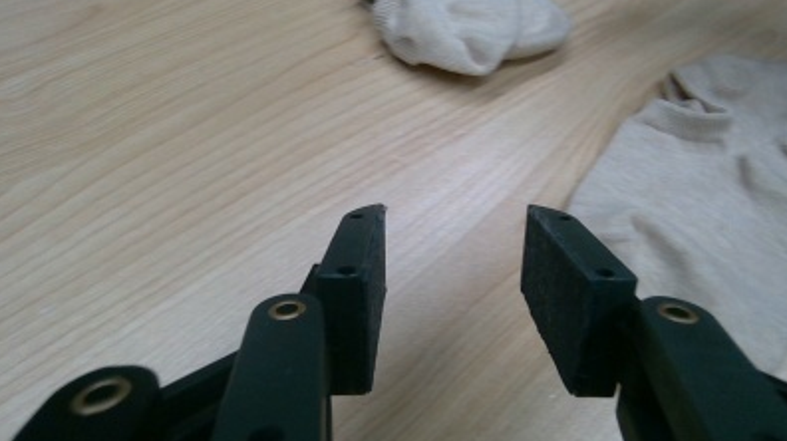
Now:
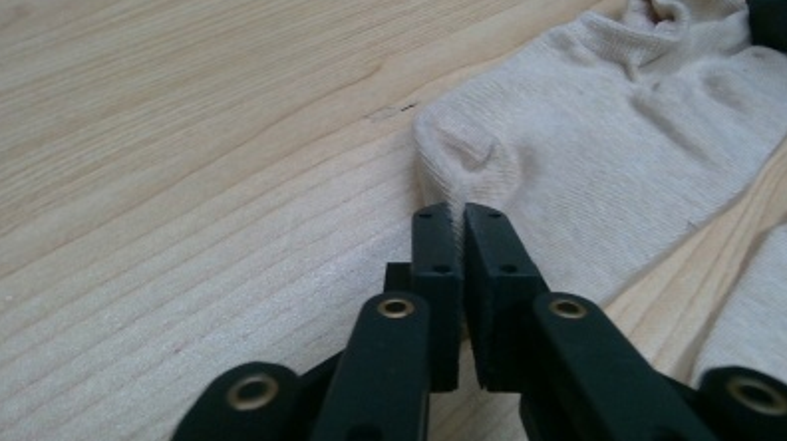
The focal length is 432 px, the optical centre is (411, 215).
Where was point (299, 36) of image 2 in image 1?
[299, 16]
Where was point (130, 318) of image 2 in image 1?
[208, 180]
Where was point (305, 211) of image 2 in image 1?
[314, 119]
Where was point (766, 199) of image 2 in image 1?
[621, 102]
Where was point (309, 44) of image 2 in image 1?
[307, 21]
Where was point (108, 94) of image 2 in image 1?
[171, 57]
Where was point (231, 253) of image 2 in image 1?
[268, 144]
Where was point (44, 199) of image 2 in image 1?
[141, 119]
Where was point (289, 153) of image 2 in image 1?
[300, 87]
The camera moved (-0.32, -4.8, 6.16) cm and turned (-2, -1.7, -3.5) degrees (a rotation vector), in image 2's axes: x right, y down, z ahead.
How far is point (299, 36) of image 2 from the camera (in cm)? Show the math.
In image 1: (299, 16)
Lens distortion: small
Corrected for the turn = (299, 16) rotated by (2, 1.7, 3.5) degrees = (324, -7)
Parallax in y = -7 − 36 = -43 px
Pixels from centre = -7 − 215 = -222 px
Depth = (focal length × move down − pixels from centre × move ahead) ÷ parallax = (432 × (-4.8) − (-222) × 6.16) ÷ (-43) = (-2073.6 − (-1367.52)) ÷ (-43) = -706.08 ÷ (-43) = 16.4 cm
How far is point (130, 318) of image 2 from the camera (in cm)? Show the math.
In image 1: (208, 180)
Lens distortion: small
Corrected for the turn = (208, 180) rotated by (2, 1.7, 3.5) degrees = (226, 154)
Parallax in y = 154 − 318 = -164 px
Pixels from centre = 154 − 215 = -61 px
Depth = (focal length × move down − pixels from centre × move ahead) ÷ parallax = (432 × (-4.8) − (-61) × 6.16) ÷ (-164) = (-2073.6 − (-375.76)) ÷ (-164) = -1697.84 ÷ (-164) = 10.4 cm
